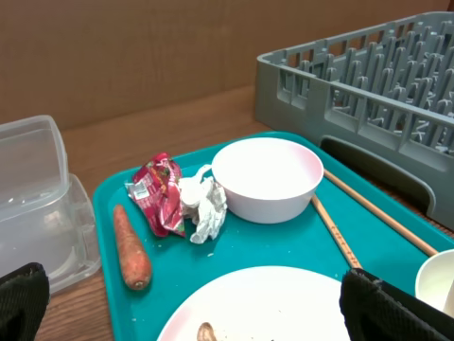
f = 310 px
To aim at the plate near <265, 303>, where should the TCP go, across and up or down?
A: left by 57 mm and down by 132 mm
B: right by 57 mm and down by 132 mm
C: left by 57 mm and up by 132 mm
D: right by 57 mm and up by 132 mm

B

Tool tip moves 100 mm along its heading. Still short of the thin chopstick near <423, 245> afterwards?
A: No
B: Yes

B

Tell me if the teal tray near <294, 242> is further right than the fingers.
A: Yes
B: No

A

Which way should I jog the tool to line it up with the thin chopstick near <423, 245>, left or right?
A: right
B: left

A

